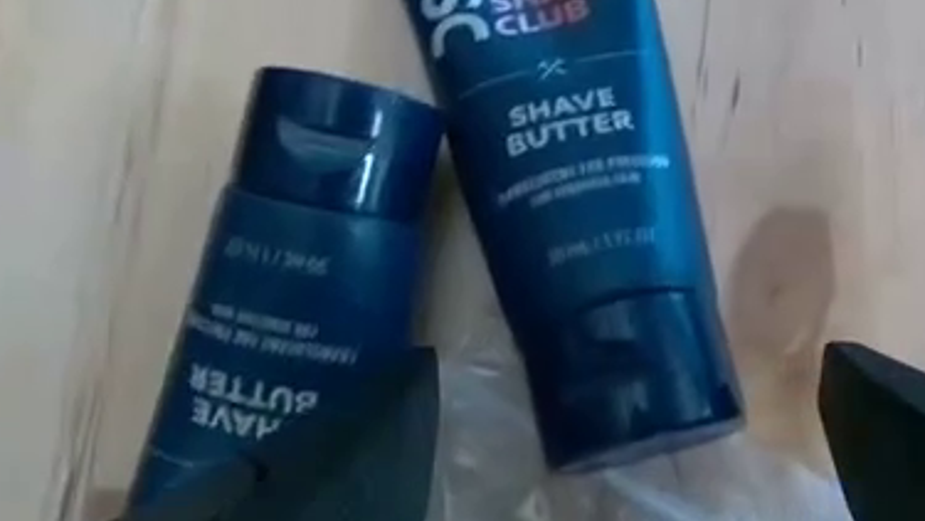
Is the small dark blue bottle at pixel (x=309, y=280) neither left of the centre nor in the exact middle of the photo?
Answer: no
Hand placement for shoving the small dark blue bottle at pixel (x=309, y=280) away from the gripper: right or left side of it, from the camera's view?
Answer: right
